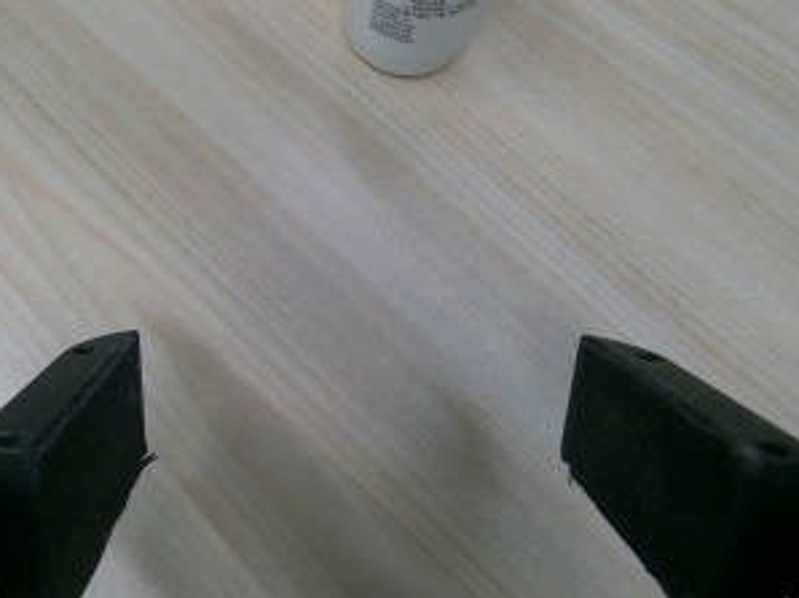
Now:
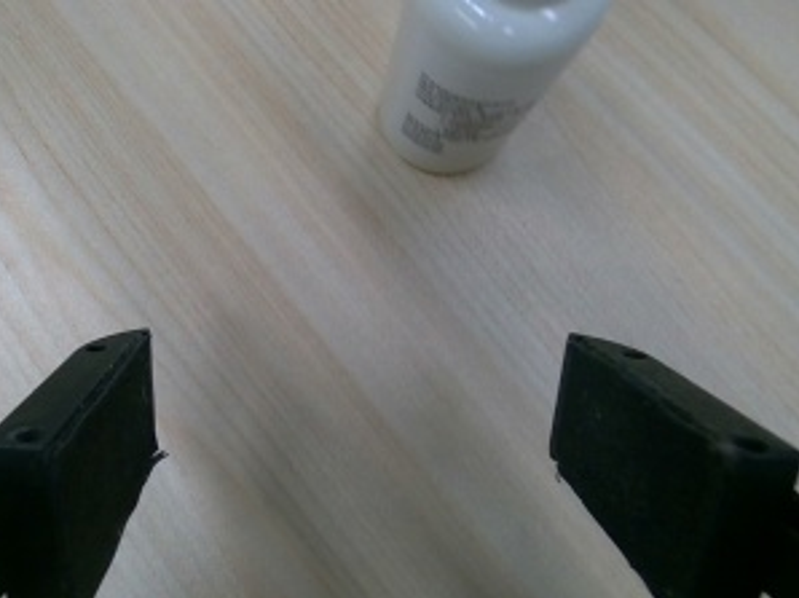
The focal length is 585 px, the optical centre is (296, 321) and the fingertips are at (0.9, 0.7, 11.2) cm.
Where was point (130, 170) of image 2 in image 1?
[108, 102]
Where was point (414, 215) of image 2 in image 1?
[394, 117]
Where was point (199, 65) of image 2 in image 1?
[167, 7]
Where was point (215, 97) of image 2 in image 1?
[186, 32]
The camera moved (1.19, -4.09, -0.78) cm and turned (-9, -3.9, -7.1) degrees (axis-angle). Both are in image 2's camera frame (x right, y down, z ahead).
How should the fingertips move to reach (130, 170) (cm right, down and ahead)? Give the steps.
Same point in image 1: (108, 102)
Lens distortion: small
Corrected for the turn = (108, 102) rotated by (9, 3.9, 7.1) degrees = (174, -26)
Shift in y = -26 - 170 = -196 px
Pixels from centre = -26 - 321 = -347 px
Depth = (focal length × move down - pixels from centre × move ahead) / shift = (585 × (-4.09) - (-347) × (-0.78)) / (-196) = (-2392.65 - 270.66) / (-196) = -2663.31 / (-196) = 13.6 cm
Right of the camera = (x - centre x) × depth / focal length = (130 - 296) × 13.6 / 585 = -3.9 cm
Down from the camera = (y - centre y) × depth / focal length = (170 - 321) × 13.6 / 585 = -3.5 cm
Offset = (right, down, depth) - fingertips = (-3.9, -3.5, 13.6) - (0.9, 0.7, 11.2) = (-4.8, -4.2, 2.4) cm
Between the fingers? no
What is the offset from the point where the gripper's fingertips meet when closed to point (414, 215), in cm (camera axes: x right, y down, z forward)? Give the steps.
Same point in image 1: (394, 117)
Lens distortion: small
Corrected for the turn = (394, 117) rotated by (9, 3.9, 7.1) degrees = (477, 21)
Shift in y = 21 - 215 = -194 px
Pixels from centre = 21 - 321 = -300 px
Depth = (focal length × move down - pixels from centre × move ahead) / shift = (585 × (-4.09) - (-300) × (-0.78)) / (-194) = (-2392.65 - 234) / (-194) = -2626.65 / (-194) = 13.5 cm
Right of the camera = (x - centre x) × depth / focal length = (414 - 296) × 13.5 / 585 = 2.7 cm
Down from the camera = (y - centre y) × depth / focal length = (215 - 321) × 13.5 / 585 = -2.4 cm
Offset = (right, down, depth) - fingertips = (2.7, -2.4, 13.5) - (0.9, 0.7, 11.2) = (1.8, -3.1, 2.3) cm
Between the fingers? no
